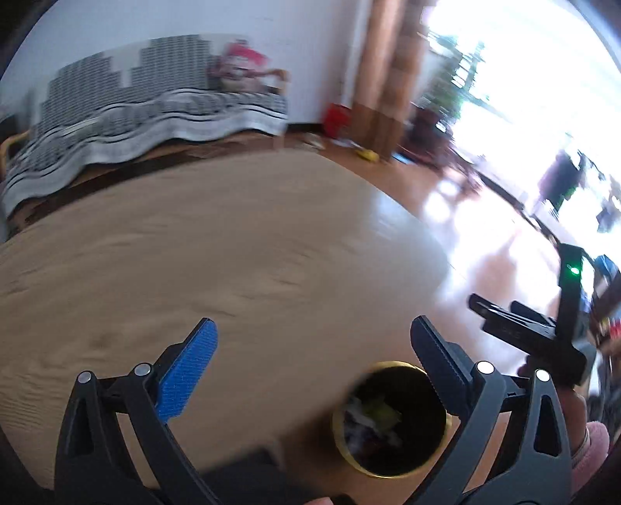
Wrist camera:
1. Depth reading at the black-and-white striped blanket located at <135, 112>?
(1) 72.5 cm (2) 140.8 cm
(1)
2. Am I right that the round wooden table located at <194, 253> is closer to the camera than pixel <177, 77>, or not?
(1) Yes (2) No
(1)
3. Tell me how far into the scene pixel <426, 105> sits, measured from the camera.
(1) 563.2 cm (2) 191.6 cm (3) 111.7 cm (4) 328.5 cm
(2)
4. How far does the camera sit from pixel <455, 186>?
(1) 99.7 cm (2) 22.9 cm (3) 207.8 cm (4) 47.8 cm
(3)
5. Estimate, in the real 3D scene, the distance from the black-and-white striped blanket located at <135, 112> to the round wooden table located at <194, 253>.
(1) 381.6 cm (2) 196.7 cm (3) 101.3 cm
(3)
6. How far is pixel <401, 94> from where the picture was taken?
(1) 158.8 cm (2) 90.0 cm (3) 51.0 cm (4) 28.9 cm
(1)
